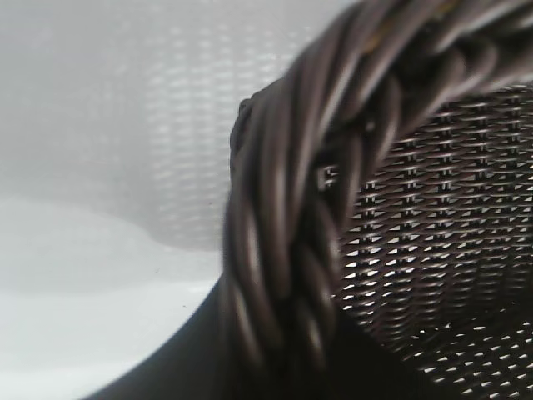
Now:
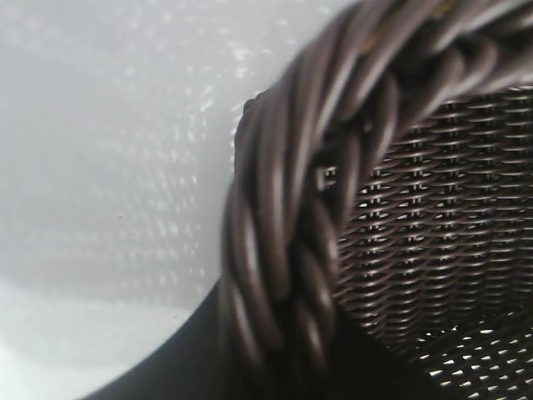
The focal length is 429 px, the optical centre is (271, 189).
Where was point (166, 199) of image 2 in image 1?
[152, 171]
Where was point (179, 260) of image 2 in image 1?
[159, 226]
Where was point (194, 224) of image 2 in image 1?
[174, 195]
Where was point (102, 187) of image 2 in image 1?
[97, 157]
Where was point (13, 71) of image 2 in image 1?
[33, 54]
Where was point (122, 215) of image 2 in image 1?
[113, 182]
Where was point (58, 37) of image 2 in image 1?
[71, 29]
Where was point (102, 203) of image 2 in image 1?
[97, 170]
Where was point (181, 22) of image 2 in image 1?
[172, 24]
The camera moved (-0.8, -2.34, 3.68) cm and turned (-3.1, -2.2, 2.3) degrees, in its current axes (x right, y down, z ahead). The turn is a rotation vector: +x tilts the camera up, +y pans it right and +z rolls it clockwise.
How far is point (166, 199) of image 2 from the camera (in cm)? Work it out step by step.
Match in image 1: (152, 171)
Lens distortion: small
Without the rotation = (152, 171) rotated by (3.1, 2.2, -2.3) degrees = (168, 152)
Shift in y = 152 - 199 = -47 px
Pixels from centre = 152 - 189 = -37 px
Depth = (focal length · move down - pixels from centre · move ahead) / shift = (429 · (-2.34) - (-37) · 3.68) / (-47) = (-1003.86 - (-136.16)) / (-47) = -867.7 / (-47) = 18.5 cm
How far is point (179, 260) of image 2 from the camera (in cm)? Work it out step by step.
Match in image 1: (159, 226)
Lens distortion: small
Without the rotation = (159, 226) rotated by (3.1, 2.2, -2.3) degrees = (178, 207)
Shift in y = 207 - 260 = -53 px
Pixels from centre = 207 - 189 = 18 px
Depth = (focal length · move down - pixels from centre · move ahead) / shift = (429 · (-2.34) - 18 · 3.68) / (-53) = (-1003.86 - 66.24) / (-53) = -1070.1 / (-53) = 20.2 cm
